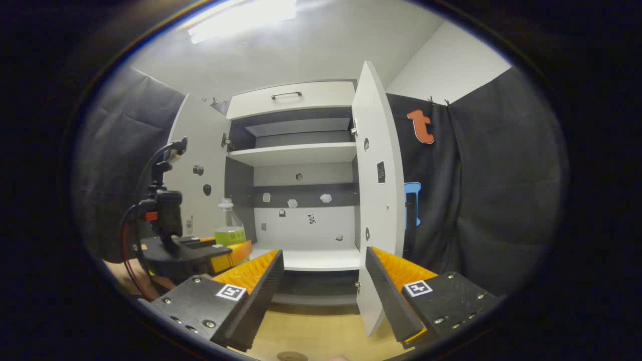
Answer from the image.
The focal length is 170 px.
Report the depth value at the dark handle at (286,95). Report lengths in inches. Around 20 inches.
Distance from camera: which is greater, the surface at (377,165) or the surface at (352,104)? The surface at (352,104).
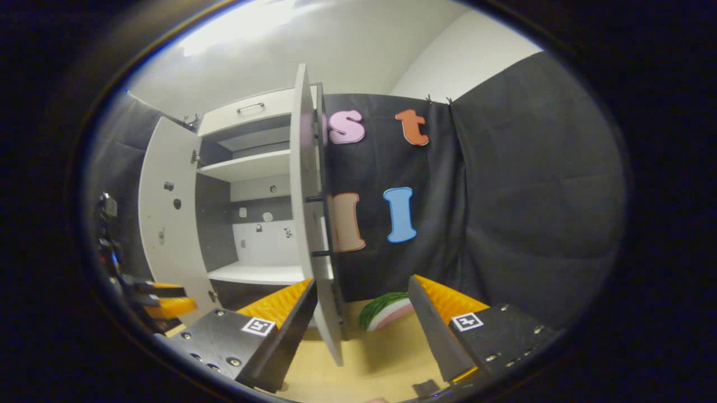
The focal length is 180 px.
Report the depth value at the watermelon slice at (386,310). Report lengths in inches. Around 22 inches.
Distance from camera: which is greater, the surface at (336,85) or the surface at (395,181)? The surface at (336,85).
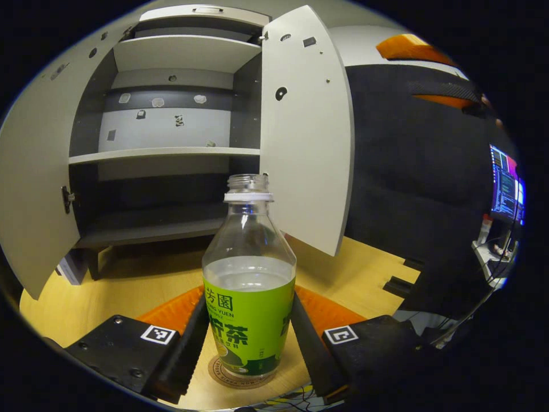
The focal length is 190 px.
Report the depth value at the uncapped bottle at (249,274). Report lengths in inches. Around 4 inches.
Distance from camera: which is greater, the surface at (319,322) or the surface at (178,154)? The surface at (178,154).
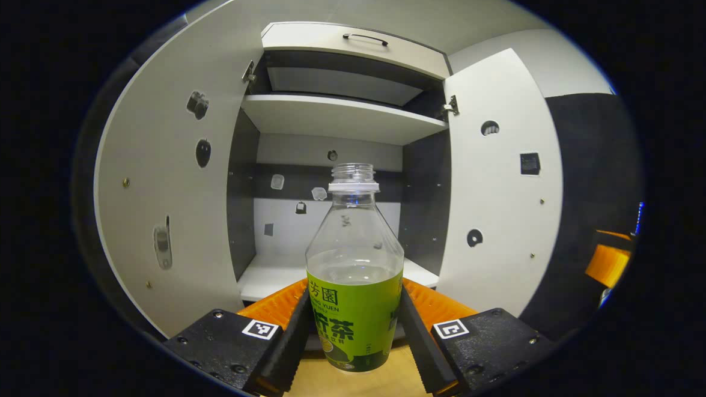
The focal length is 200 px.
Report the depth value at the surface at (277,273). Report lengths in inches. Around 17 inches.
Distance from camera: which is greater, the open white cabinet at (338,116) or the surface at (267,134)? The surface at (267,134).
